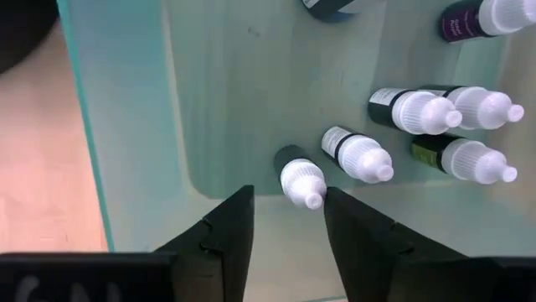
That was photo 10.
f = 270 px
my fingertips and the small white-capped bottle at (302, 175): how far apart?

About 0.4 in.

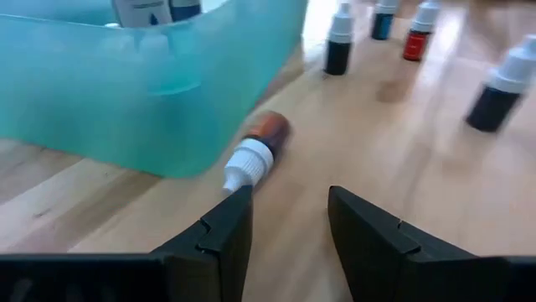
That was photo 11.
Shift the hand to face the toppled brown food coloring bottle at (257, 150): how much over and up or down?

Left: 0.6 in and up: 0.5 in.

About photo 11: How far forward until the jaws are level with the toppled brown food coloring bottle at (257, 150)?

About 1.1 in.

